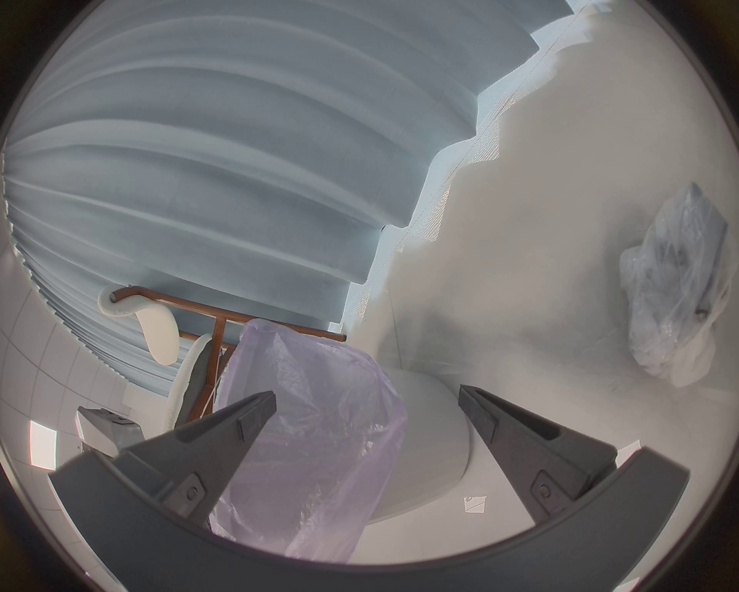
camera to the spot at pixel column 393, row 302 distance pls
No need to be exact. Write numbers in words.
forty-four centimetres
camera to the spot at pixel column 322, row 157 distance pls
No need to be exact. Write numbers in words.
thirty-one centimetres
camera to the spot at pixel column 213, row 212 distance pls
No need to be exact. Write numbers in words.
thirty-six centimetres
camera to the spot at pixel column 255, row 155 distance pls
No need to be exact. Write numbers in words.
twenty-eight centimetres
camera to the spot at pixel column 530, row 355 distance pls
No need to be exact. Write numbers in words.
sixteen centimetres
camera to the spot at pixel column 400, row 363 distance pls
No need to be exact. Write numbers in words.
thirty-five centimetres
